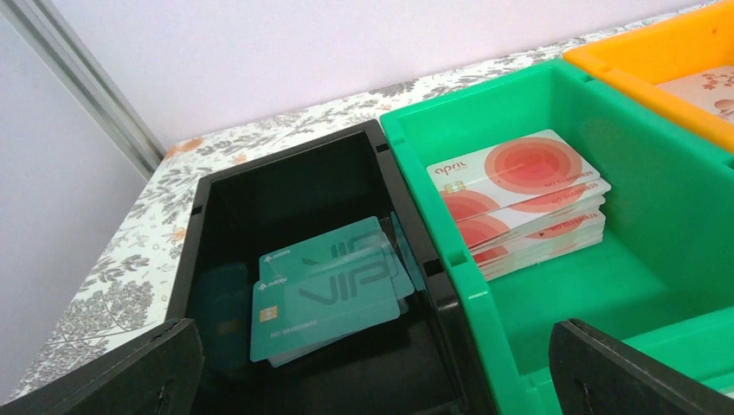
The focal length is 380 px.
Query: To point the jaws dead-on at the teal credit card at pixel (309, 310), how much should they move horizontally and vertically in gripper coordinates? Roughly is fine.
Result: 0.04 m left, then 0.07 m down
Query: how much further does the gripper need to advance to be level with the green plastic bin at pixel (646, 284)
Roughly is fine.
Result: 0.09 m
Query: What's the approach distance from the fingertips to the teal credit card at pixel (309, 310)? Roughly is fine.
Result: 0.10 m
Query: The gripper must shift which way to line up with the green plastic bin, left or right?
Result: Right
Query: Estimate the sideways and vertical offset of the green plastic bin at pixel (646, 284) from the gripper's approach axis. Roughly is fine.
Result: 0.14 m right, then 0.05 m down
